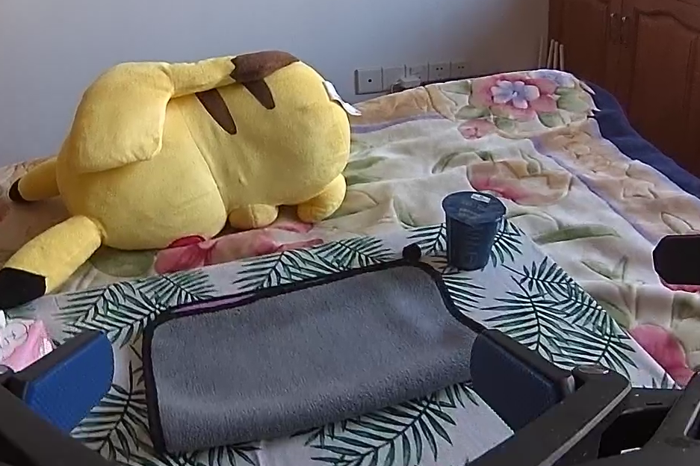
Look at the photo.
> Guess how far the grey towel seen at (284, 361) is from the lens. Use a full sentence.
The estimated depth of the grey towel seen at (284, 361) from the camera is 18.4 inches.
> Work out how far the yellow plush toy seen at (168, 151) is from the camera's viewpoint. Use a full sentence.
The camera sees the yellow plush toy seen at (168, 151) at a depth of 25.5 inches.
> How long is the dark blue cup seen at (475, 216) please? Use a full sentence.
The actual length of the dark blue cup seen at (475, 216) is close to 3.3 inches.
> Give me the range from the camera to the dark blue cup seen at (475, 216). Use a full sentence.
The camera is separated from the dark blue cup seen at (475, 216) by 21.8 inches.
> How far does the grey towel seen at (284, 361) sit from the yellow plush toy seen at (168, 151)? Use a full sentence.
Going straight from the yellow plush toy seen at (168, 151) to the grey towel seen at (284, 361) covers 11.9 inches.
